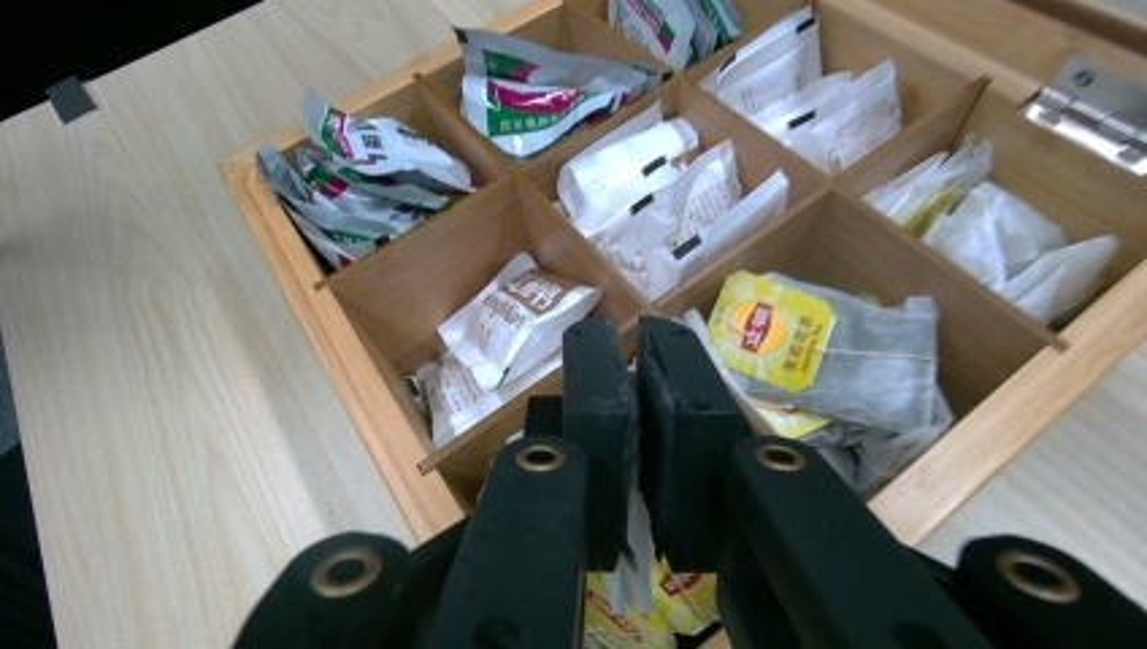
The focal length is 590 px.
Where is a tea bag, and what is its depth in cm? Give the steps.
Position in the image: (504, 331)
Edges: (466, 366), (562, 279)
Span in pixels = √((562 - 466)² + (366 - 279)²) = 130 px
True span ≈ 4.3 cm
Depth = focal length × true span / span in pixels = 590 × 4.3 / 130 = 19.5 cm
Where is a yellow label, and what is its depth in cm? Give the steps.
Position in the image: (769, 320)
Edges: (715, 311), (821, 350)
Span in pixels = √((821 - 715)² + (350 - 311)²) = 113 px
True span ≈ 3.1 cm
Depth = focal length × true span / span in pixels = 590 × 3.1 / 113 = 16.2 cm
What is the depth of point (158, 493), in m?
0.23
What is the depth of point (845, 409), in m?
0.16
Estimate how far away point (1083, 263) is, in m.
0.17
